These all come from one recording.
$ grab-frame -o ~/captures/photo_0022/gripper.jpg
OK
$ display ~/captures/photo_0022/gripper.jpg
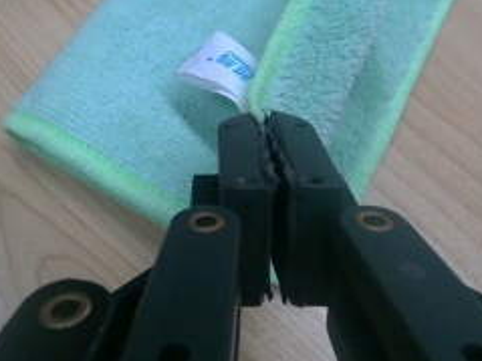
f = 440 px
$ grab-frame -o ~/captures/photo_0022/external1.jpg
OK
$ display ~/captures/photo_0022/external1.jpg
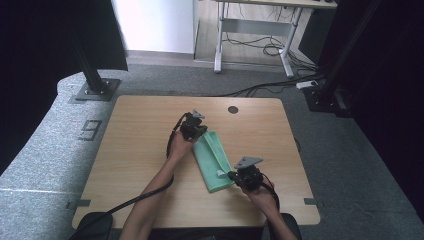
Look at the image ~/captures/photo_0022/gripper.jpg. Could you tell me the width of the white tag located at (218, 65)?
approx. 21 millimetres

